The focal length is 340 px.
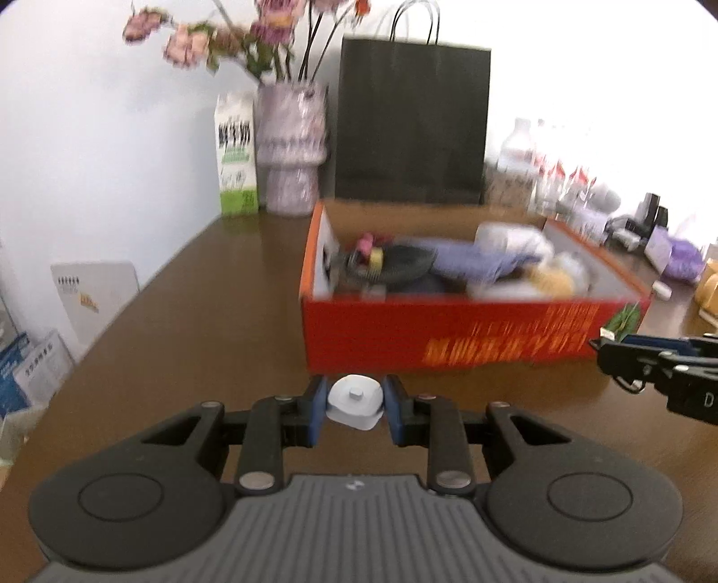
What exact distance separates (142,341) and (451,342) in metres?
0.28

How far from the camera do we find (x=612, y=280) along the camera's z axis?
28.8cm

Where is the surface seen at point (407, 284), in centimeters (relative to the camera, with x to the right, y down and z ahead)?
(4.4, -1.4, 28.4)

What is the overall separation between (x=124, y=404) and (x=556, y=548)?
27.9 cm

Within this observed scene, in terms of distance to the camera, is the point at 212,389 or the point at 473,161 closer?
the point at 212,389

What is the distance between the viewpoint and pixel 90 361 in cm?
24.2

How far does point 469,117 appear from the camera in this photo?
0.47 meters

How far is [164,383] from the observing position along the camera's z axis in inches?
9.17

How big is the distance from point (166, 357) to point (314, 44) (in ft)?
1.92

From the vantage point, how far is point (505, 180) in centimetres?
52.9

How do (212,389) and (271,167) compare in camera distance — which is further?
(271,167)

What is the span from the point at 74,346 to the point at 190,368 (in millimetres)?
1194

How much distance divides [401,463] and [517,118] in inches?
26.60

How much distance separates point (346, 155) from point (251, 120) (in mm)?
185

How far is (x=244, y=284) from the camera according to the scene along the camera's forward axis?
36.8 centimetres

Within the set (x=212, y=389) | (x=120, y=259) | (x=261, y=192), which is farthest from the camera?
(x=120, y=259)

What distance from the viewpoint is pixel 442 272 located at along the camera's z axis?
0.30m

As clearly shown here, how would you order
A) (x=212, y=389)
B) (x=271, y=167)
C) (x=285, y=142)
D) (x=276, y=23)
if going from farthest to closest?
1. (x=271, y=167)
2. (x=285, y=142)
3. (x=276, y=23)
4. (x=212, y=389)

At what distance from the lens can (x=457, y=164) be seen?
0.52m

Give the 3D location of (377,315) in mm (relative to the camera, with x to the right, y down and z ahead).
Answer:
(13, 10, 218)

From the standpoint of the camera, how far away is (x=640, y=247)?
545 millimetres

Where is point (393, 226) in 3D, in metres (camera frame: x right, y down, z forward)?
(0.047, -0.095, 0.420)

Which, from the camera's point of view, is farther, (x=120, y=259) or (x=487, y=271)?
(x=120, y=259)
